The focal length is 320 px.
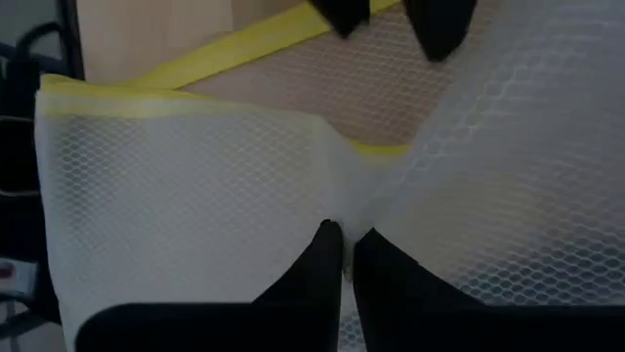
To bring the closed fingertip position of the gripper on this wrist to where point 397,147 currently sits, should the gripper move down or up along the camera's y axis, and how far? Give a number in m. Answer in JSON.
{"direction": "up", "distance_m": 0.032}

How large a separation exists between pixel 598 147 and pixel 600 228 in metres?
0.031

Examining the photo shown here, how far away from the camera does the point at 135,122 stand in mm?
185

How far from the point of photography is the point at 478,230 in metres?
0.133

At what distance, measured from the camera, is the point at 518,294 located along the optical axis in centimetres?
12.9

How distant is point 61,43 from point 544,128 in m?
0.284

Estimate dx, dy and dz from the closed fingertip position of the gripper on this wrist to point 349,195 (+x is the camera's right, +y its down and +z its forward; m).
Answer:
(0.006, -0.010, 0.042)

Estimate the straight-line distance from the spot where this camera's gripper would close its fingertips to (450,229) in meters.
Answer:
0.056

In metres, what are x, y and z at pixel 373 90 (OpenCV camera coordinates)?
(0.028, -0.041, 0.148)

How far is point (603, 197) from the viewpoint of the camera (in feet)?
0.389

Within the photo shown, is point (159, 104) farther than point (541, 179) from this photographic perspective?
Yes

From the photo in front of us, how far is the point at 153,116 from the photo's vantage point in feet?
0.596

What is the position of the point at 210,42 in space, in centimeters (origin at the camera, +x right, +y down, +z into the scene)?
(-5.8, -7.5, 17.7)

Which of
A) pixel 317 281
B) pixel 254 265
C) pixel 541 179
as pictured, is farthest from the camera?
pixel 254 265

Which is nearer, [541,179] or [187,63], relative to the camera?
[541,179]

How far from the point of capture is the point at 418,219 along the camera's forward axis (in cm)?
14.2

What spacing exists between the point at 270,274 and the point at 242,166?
2.28 inches

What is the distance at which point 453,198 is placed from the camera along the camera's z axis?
13.6cm

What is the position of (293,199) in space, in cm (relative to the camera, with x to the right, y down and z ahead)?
(-1.0, 1.1, 16.0)

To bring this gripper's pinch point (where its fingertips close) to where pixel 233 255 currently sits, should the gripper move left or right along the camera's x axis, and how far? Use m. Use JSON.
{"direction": "left", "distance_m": 0.053}

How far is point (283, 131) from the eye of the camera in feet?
0.526

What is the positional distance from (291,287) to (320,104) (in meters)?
0.112

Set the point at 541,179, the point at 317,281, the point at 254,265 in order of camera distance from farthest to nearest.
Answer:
the point at 254,265 > the point at 541,179 > the point at 317,281

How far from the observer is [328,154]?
15.4cm

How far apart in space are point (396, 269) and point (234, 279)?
125 millimetres

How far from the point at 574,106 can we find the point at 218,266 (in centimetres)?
17.8
